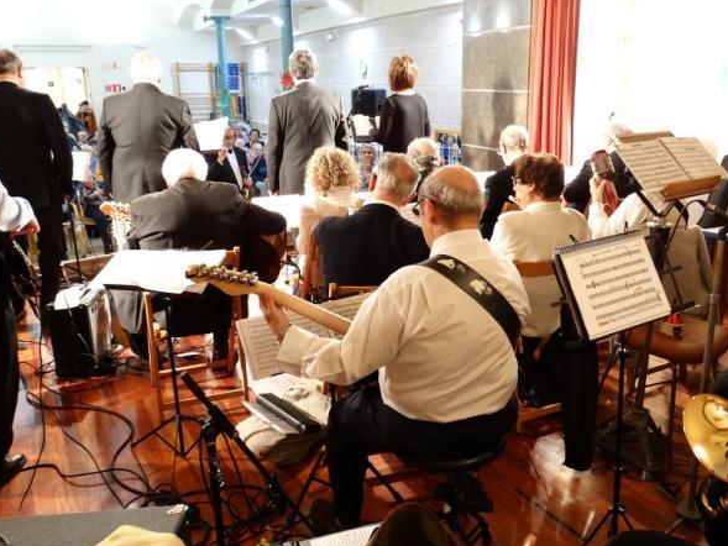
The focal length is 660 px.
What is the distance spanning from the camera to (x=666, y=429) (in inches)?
112

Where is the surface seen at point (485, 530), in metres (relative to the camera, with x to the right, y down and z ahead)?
(0.38, 0.80, 2.04)

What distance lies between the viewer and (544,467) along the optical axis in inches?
104

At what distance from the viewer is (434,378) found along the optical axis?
1.80 m

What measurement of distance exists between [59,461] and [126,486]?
0.41m

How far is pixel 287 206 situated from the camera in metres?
3.96

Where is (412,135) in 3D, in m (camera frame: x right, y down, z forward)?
(0.36, -1.02, 4.89)

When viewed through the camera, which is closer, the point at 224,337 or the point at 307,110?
the point at 224,337

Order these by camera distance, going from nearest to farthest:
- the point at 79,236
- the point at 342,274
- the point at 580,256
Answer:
the point at 580,256 < the point at 342,274 < the point at 79,236

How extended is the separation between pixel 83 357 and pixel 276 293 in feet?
6.88

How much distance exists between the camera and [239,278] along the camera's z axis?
1919mm

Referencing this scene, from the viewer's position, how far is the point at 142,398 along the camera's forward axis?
337 centimetres

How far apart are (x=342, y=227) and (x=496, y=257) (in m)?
0.87

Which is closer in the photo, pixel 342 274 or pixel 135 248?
pixel 342 274

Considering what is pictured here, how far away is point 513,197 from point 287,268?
230 cm

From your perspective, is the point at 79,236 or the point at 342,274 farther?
the point at 79,236

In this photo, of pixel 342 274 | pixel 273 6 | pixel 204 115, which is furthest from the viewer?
pixel 204 115

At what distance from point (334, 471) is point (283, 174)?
2.98 meters

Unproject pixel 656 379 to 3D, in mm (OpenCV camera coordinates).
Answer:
(1522, 556, 3364)

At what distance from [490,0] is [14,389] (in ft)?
15.7

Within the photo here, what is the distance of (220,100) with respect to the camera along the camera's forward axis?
15555mm

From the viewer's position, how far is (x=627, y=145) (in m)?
2.12

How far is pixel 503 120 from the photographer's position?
5.71 metres
